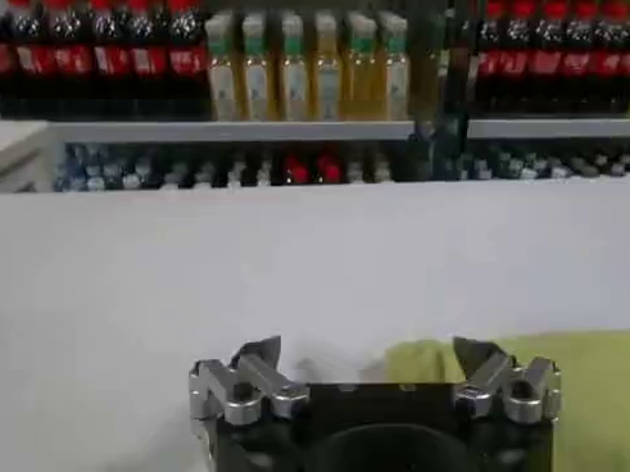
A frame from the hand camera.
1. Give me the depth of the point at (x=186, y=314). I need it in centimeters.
27.0 cm.
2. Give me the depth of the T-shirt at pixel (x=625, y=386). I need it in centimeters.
21.2 cm.
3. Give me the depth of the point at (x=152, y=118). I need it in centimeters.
90.7 cm.
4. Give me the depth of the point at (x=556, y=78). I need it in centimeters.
91.3 cm.
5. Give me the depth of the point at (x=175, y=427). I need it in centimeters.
20.0 cm.
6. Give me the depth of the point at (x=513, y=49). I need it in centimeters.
88.2 cm.
